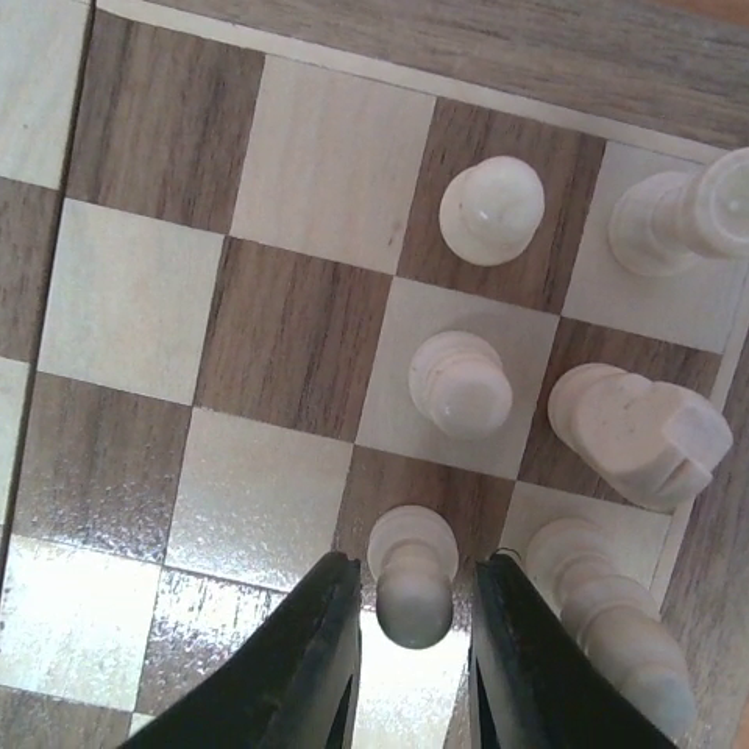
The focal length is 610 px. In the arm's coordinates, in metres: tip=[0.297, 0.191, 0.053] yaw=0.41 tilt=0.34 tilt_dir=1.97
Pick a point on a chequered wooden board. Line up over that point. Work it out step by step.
Chequered wooden board: at (253, 273)
Spot straight below the gripper: (422, 590)
Offset right in the picture ≈ -0.029 m
Offset up in the picture ≈ 0.050 m
Picture right, in the arm's axes = (cos(yaw), sin(yaw)) = (cos(0.41), sin(0.41)) = (0.917, 0.399)
Picture up, in the arm's axes = (-sin(yaw), cos(yaw)) = (-0.399, 0.917)
Move = offset right · picture right + offset up · picture up = -0.029 · (0.917, 0.399) + 0.050 · (-0.399, 0.917) = (-0.047, 0.034) m
New position = tip + move = (0.297, 0.191) + (-0.047, 0.034) = (0.250, 0.225) m
Distance to move = √((-0.047)² + 0.034²) = 0.058 m
Already lined up (within 0.02 m)? 0.058 ≥ 0.02, so no
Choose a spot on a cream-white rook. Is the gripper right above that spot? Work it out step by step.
Cream-white rook: at (729, 211)
Spot straight below the gripper: (422, 590)
Offset right in the picture ≈ 0.038 m
Offset up in the picture ≈ 0.055 m
Picture right, in the arm's axes = (cos(yaw), sin(yaw)) = (cos(0.41), sin(0.41)) = (0.917, 0.399)
Picture up, in the arm's axes = (-sin(yaw), cos(yaw)) = (-0.399, 0.917)
Move = offset right · picture right + offset up · picture up = 0.038 · (0.917, 0.399) + 0.055 · (-0.399, 0.917) = (0.013, 0.066) m
New position = tip + move = (0.297, 0.191) + (0.013, 0.066) = (0.310, 0.257) m
Distance to move = √(0.013² + 0.066²) = 0.067 m
Lined up (within 0.02 m)? 0.067 ≥ 0.02, so no
